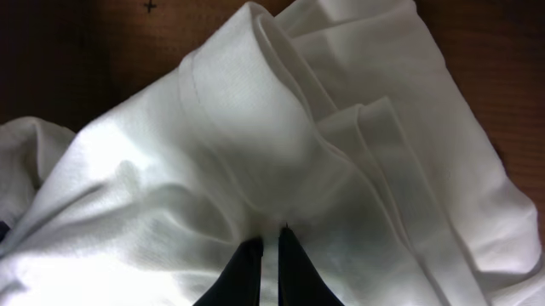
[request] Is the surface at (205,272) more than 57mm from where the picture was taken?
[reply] yep
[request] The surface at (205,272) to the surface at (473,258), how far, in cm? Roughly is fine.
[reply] 11cm
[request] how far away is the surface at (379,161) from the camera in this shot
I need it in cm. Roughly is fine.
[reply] 11cm
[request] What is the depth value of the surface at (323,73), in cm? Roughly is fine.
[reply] 11cm
